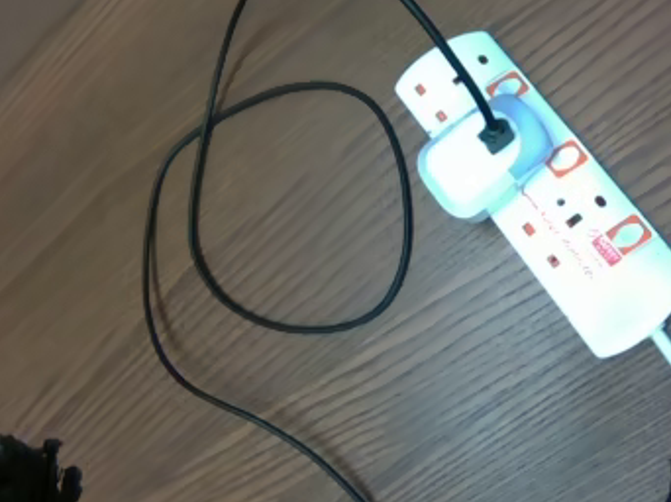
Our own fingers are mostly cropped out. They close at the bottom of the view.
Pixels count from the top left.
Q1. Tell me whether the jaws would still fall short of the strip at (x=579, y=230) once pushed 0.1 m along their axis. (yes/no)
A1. Yes.

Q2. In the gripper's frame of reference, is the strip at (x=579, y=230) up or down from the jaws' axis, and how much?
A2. 66 mm down.

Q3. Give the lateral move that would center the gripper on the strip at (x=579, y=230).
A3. 114 mm to the right.

